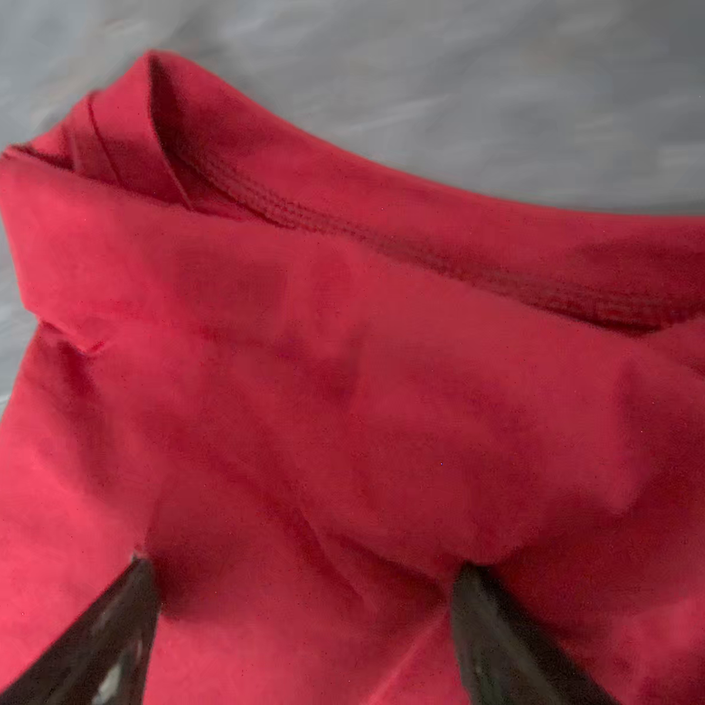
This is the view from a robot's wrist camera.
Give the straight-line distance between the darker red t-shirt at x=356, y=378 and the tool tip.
4.7 centimetres
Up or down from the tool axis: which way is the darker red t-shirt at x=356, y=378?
up
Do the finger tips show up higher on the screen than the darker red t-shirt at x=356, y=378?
no
